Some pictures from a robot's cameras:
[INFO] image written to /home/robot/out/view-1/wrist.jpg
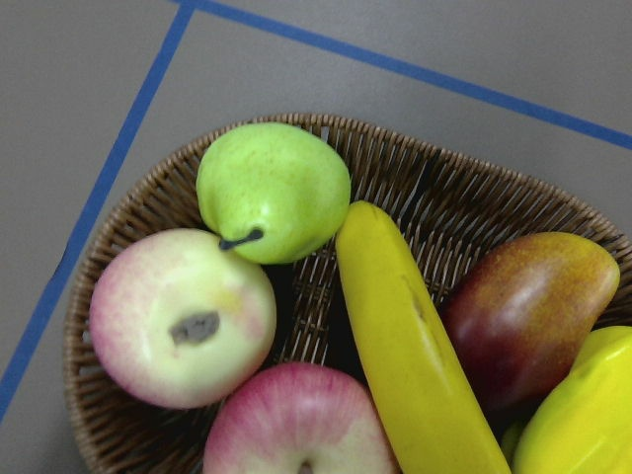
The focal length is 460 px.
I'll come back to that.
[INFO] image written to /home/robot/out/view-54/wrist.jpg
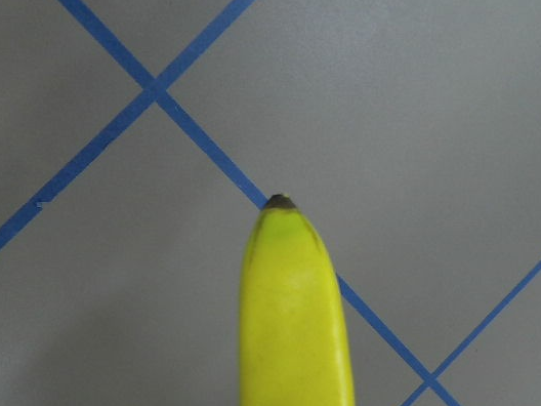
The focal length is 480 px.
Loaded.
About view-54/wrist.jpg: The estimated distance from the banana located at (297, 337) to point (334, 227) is 25.3 centimetres.
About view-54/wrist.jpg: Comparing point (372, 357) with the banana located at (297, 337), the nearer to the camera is the banana located at (297, 337).
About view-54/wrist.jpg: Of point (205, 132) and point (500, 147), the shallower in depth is point (205, 132).
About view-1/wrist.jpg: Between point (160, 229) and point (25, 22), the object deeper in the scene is point (25, 22).
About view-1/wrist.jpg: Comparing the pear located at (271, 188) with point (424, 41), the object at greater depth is point (424, 41).
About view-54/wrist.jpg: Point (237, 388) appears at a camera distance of 40.6 centimetres.
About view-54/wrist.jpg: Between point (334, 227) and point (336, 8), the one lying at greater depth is point (334, 227).
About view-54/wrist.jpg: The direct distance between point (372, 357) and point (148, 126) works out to 30.0 centimetres.
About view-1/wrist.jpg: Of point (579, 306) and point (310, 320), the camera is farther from point (310, 320).
